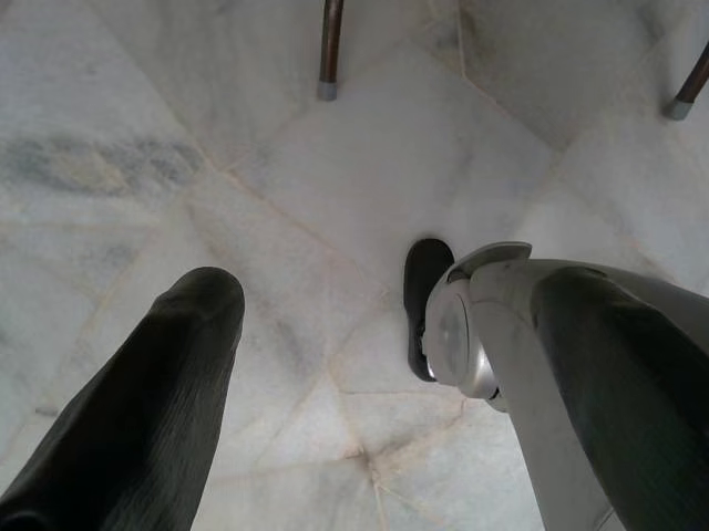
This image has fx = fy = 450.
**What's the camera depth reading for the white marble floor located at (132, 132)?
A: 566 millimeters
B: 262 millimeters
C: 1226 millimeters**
A

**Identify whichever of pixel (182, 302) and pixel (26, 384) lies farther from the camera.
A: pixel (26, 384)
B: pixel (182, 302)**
A

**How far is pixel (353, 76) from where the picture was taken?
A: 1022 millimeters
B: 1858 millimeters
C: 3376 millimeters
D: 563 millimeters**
D

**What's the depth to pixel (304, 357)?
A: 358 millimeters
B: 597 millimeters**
B

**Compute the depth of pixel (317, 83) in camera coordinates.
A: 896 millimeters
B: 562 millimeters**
B

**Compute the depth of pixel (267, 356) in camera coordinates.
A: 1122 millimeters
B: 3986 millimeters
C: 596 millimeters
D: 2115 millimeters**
C

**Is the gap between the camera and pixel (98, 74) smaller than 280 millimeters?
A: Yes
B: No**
B

